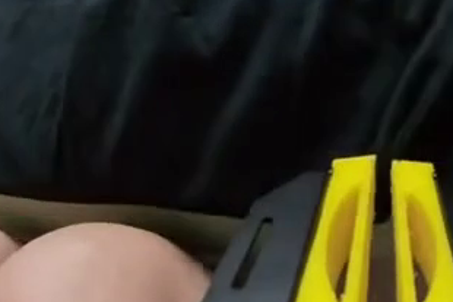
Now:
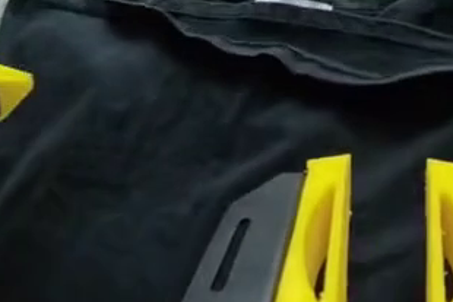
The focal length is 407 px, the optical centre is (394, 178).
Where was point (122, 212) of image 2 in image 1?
out of view
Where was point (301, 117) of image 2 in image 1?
out of view
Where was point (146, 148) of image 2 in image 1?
out of view
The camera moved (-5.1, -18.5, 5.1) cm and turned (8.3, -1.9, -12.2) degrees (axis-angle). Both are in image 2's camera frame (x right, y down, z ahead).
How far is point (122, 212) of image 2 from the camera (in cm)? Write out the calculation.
Match in image 1: out of view, so can't triangulate
Estimated depth ≈ 19.8 cm
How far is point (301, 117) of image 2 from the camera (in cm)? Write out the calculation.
Match in image 1: out of view, so can't triangulate
Estimated depth ≈ 21.2 cm
